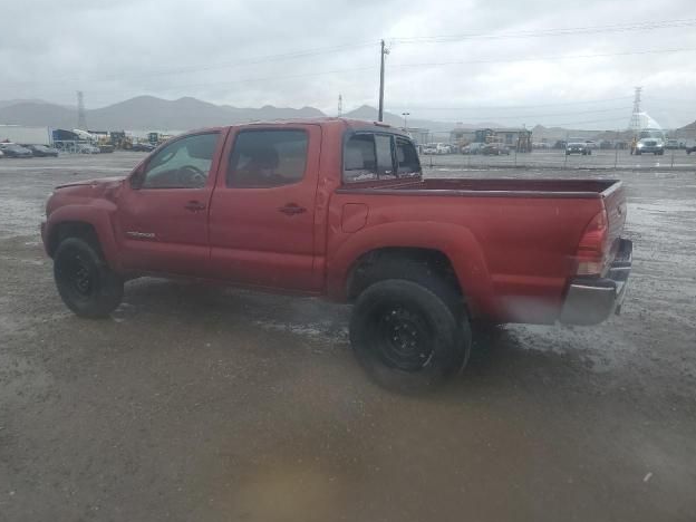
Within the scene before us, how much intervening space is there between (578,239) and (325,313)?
3.10 metres

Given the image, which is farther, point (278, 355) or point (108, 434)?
point (278, 355)

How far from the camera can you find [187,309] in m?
6.00

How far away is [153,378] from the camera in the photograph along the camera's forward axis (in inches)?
168

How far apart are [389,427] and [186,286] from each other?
4109mm

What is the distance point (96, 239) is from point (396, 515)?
420 centimetres

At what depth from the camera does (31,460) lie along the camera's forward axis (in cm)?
324

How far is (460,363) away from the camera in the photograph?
12.6ft

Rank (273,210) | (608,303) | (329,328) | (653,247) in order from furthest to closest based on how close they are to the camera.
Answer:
(653,247)
(329,328)
(273,210)
(608,303)

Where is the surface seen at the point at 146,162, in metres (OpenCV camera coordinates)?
(-1.87, -0.92, 5.22)

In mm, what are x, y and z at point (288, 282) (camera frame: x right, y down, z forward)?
(-474, 172, 4456)

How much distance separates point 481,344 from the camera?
4.96 meters

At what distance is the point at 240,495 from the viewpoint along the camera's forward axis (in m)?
2.91

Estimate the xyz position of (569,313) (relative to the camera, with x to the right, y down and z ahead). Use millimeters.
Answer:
(1370, 328, 3478)

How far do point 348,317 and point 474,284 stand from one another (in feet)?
7.51

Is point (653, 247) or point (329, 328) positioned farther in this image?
point (653, 247)

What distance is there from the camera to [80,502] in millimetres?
2867

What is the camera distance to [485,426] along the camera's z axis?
3.58m

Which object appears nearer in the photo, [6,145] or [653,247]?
[653,247]

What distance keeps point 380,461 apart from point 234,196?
2419mm

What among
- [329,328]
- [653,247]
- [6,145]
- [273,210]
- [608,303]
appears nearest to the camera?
[608,303]

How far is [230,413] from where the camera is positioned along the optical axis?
3756 mm

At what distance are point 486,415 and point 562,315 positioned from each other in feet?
2.73
